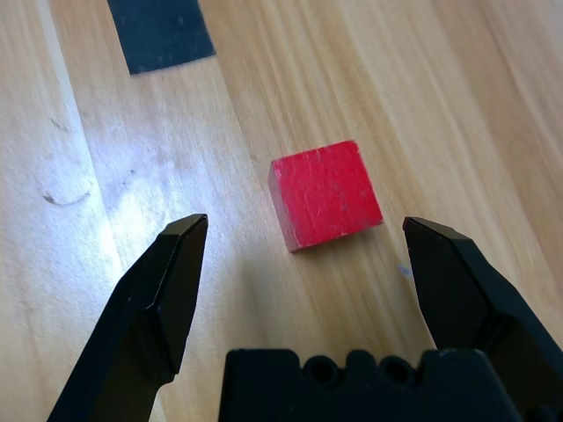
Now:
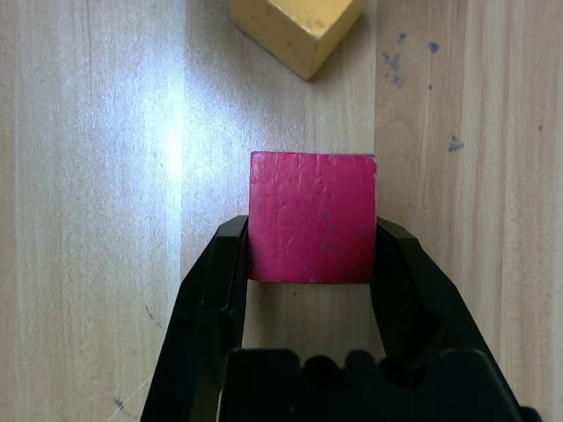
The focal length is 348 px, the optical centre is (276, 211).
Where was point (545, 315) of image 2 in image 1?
[340, 55]
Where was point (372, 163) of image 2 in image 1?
moved
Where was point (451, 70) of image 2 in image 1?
out of view
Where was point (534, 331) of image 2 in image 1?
[337, 66]
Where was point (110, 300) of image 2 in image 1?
[18, 134]
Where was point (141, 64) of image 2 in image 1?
out of view
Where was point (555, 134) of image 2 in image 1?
out of view
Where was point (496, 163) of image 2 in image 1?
out of view
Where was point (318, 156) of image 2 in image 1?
moved
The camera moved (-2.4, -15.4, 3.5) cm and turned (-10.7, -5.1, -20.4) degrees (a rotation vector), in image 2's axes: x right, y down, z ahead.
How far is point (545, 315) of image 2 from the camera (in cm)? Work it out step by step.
In image 1: (340, 55)
Lens distortion: small
With the camera's turn undone = (340, 55) rotated by (10.7, 5.1, 20.4) degrees = (451, 8)
Parallax in y = 8 - 315 = -307 px
Pixels from centre = 8 - 211 = -203 px
Depth = (focal length * move down - pixels from centre * move ahead) / parallax = (348 * (-15.4) - (-203) * 3.5) / (-307) = (-5359.2 - (-710.5)) / (-307) = -4648.7 / (-307) = 15.1 cm
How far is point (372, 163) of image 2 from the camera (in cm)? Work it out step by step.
In image 1: it moved, so can't triangulate
Depth ~ 11.4 cm
